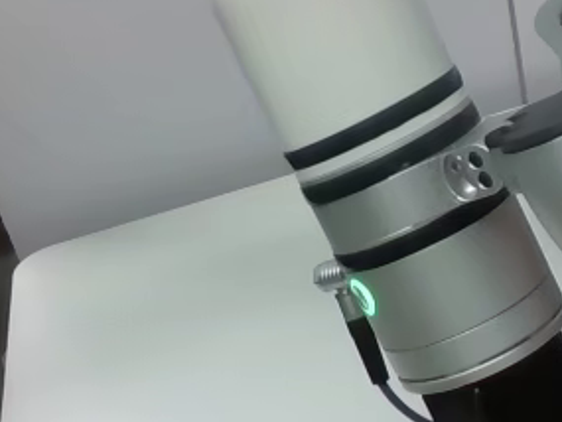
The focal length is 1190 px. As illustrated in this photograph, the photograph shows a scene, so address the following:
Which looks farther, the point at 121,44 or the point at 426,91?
the point at 121,44

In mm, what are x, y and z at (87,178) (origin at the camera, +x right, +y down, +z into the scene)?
(-138, -23, 864)

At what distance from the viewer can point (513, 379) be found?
31.9 cm

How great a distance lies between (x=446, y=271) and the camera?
31.8 centimetres

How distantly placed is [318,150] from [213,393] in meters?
0.34

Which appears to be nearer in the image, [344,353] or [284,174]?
[344,353]

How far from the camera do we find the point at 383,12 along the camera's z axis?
0.32 m

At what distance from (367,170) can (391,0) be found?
45mm

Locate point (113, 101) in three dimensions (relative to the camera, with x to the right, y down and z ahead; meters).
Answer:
(-0.116, -0.076, 0.841)

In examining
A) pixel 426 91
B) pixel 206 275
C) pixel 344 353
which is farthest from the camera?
pixel 206 275

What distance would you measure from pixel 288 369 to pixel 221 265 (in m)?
0.14

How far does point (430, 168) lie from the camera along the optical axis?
31.8 cm

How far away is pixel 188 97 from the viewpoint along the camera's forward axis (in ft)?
2.78

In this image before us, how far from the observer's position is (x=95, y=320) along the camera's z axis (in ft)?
2.44

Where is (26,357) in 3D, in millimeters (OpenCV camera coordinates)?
(-154, 89, 728)

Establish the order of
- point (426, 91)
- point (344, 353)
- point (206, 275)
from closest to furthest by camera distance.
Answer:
point (426, 91) → point (344, 353) → point (206, 275)

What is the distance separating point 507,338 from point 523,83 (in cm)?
58.8

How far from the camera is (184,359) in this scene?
68.1cm

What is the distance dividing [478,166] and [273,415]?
323mm

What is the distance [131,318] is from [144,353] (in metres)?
0.05

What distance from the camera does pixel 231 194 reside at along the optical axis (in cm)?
85.6

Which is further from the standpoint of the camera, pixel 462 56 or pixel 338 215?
pixel 462 56

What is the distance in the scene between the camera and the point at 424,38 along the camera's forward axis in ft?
1.07
